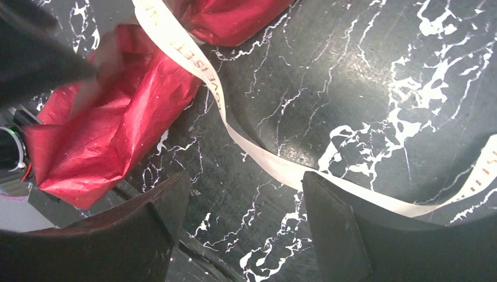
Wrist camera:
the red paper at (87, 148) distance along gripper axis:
6cm.
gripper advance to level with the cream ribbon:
10cm.
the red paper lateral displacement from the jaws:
14cm left.
